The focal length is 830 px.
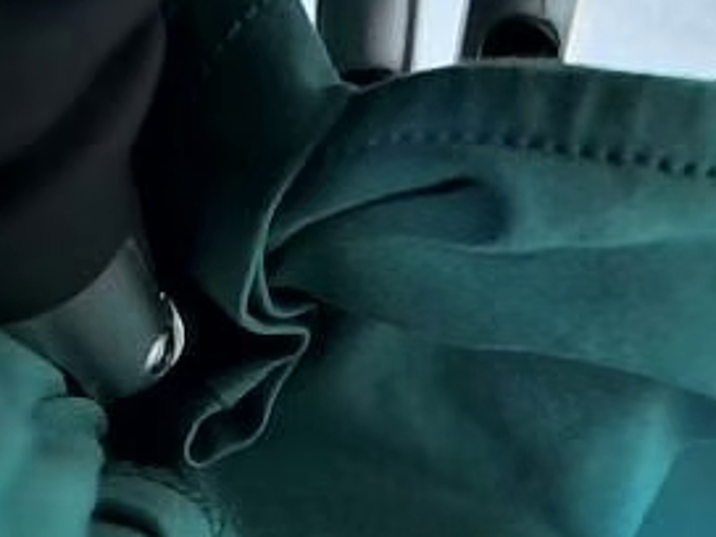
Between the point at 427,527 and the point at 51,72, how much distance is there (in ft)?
0.245

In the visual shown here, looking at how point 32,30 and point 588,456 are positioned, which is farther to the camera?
point 588,456

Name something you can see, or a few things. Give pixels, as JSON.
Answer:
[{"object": "bunched garment", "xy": [590, 475]}]

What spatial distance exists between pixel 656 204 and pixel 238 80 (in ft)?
0.151

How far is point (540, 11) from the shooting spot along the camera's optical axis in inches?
4.87

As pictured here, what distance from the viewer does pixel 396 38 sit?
0.127 m

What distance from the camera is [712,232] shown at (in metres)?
0.096

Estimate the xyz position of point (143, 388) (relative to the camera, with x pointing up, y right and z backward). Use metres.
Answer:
(-0.013, -0.024, -0.089)

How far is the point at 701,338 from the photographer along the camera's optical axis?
10.5 centimetres

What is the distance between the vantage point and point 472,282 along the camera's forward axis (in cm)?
9.4

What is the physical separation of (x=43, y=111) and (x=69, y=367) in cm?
2.9

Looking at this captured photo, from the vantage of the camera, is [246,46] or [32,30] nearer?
[32,30]

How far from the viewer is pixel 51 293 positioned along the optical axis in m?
0.073

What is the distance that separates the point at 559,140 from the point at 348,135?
2.1 cm

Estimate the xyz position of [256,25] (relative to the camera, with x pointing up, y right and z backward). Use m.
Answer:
(0.027, -0.011, -0.094)

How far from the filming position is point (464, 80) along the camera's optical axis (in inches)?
3.43

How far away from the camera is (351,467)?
109mm

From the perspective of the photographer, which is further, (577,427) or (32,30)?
(577,427)
